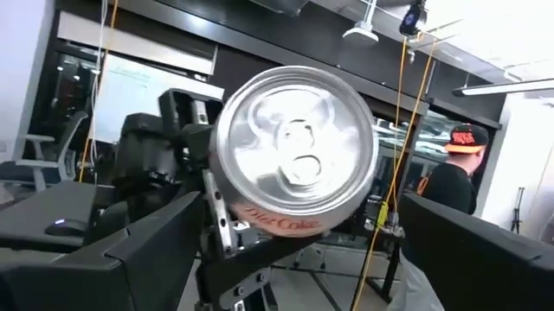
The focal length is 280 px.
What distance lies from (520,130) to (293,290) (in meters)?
4.052

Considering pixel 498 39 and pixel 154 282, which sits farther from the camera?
pixel 498 39

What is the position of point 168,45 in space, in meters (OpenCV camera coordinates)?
(-1.184, -1.140, 2.888)

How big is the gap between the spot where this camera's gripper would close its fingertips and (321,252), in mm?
3631

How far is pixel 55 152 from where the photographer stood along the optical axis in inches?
97.93

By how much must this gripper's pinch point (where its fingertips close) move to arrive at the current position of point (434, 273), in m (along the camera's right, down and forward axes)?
(0.037, 0.018, -0.023)

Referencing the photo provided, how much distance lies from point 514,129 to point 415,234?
5217mm

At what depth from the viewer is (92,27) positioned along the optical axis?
2.725m

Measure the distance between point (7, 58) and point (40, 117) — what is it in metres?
0.554

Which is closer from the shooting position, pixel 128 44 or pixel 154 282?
pixel 154 282

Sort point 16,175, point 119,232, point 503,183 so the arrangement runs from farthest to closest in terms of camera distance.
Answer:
point 503,183 > point 16,175 > point 119,232

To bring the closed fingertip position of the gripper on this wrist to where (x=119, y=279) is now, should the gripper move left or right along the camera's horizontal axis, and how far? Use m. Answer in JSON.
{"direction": "left", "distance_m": 0.044}

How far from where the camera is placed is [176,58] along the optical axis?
9.553 feet

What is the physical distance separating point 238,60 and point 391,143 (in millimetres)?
2106

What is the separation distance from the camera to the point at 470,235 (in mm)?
72

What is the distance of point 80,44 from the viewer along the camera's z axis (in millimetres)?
2716

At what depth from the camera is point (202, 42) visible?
2960 millimetres

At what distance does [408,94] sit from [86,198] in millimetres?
3441

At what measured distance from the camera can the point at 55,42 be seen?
105.26 inches

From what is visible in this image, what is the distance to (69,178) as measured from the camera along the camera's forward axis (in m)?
2.350

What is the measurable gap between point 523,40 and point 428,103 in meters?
1.051

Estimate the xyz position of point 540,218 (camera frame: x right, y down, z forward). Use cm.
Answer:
(397.0, 97.4, 426.9)

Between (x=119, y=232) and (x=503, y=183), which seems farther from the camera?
(x=503, y=183)

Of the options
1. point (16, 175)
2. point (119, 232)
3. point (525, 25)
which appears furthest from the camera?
point (525, 25)

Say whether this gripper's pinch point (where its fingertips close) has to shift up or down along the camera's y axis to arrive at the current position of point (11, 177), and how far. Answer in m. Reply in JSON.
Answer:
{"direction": "down", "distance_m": 0.158}

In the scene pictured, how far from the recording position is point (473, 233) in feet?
0.235

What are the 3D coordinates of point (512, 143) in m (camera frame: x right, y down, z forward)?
(3.376, -0.164, 4.079)
